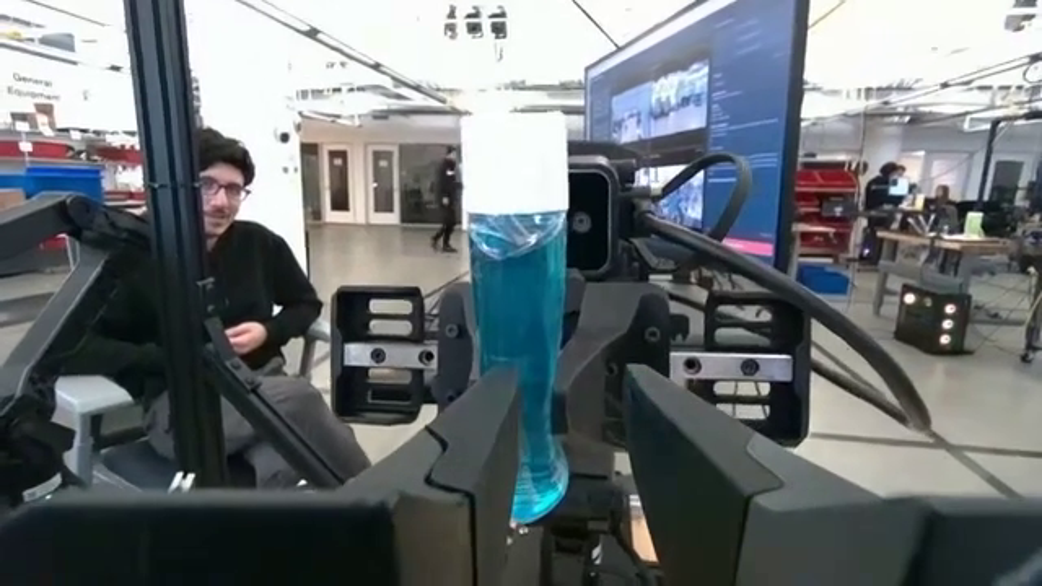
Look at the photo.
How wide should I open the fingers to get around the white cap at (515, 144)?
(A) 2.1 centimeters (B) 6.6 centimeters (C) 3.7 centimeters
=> A
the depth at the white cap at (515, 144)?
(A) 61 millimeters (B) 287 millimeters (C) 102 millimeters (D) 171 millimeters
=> C
